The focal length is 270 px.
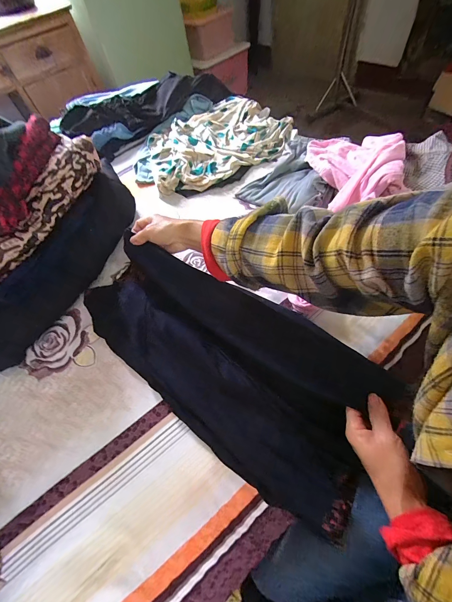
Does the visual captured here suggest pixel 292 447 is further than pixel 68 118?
No

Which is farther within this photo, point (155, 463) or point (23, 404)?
point (23, 404)

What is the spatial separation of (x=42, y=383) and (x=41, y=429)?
85mm

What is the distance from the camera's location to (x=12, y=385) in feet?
1.680

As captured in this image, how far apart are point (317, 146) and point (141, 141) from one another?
58.5 cm

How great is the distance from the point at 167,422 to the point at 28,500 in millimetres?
218

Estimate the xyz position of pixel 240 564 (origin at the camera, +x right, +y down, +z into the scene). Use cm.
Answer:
(2.0, 37.7, 39.0)

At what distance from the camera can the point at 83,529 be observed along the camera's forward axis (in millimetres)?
378

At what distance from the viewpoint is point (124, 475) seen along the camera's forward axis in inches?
15.88

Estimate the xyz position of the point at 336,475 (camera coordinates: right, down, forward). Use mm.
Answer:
(159, 253, 394)

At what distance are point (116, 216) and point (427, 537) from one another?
0.727m

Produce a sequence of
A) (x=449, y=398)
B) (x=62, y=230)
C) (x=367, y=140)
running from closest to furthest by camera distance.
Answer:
(x=449, y=398), (x=62, y=230), (x=367, y=140)

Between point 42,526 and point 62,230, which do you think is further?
point 62,230

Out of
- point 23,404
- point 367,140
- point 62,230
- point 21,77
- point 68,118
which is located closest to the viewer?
point 23,404

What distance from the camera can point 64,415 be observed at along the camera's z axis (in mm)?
455

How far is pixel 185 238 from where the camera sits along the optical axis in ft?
1.496

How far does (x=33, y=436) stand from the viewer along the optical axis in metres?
0.443

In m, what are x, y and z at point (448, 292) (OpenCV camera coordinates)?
(0.158, -0.006, 0.194)

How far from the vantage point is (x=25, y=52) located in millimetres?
1399

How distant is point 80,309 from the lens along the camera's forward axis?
0.567 meters

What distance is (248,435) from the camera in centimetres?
40.1

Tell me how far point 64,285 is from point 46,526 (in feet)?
1.391

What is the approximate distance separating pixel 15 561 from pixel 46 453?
0.407 feet
